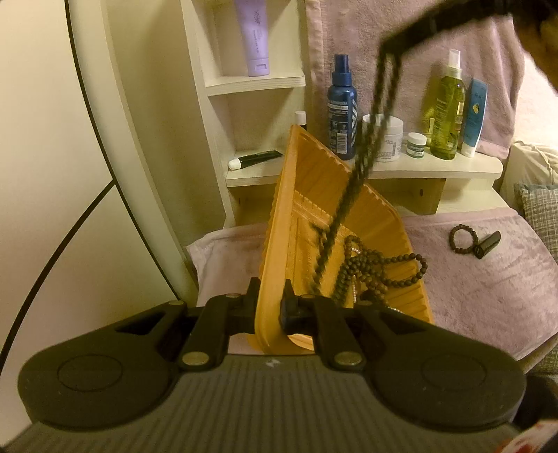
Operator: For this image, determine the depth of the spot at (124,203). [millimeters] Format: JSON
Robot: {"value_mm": 424}
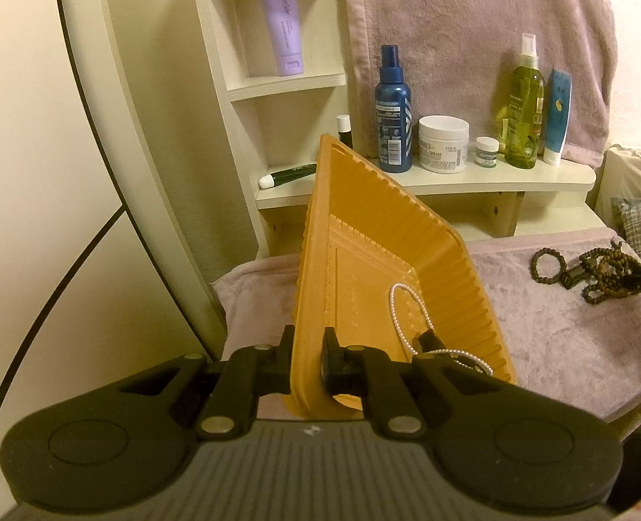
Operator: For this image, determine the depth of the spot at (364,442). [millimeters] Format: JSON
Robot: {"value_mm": 55}
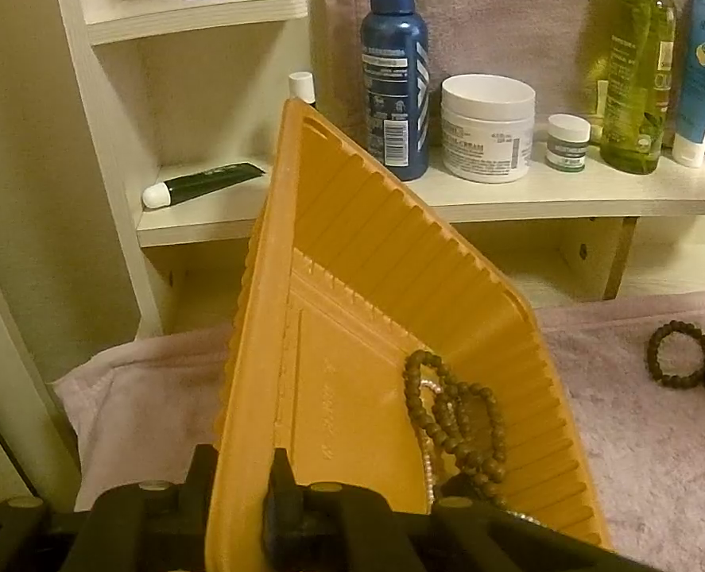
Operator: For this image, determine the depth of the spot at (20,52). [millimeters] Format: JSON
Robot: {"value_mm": 349}
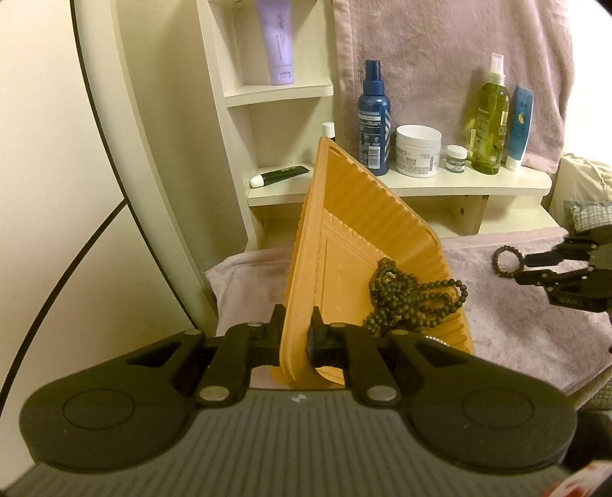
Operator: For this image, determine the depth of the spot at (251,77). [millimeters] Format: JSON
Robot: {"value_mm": 329}
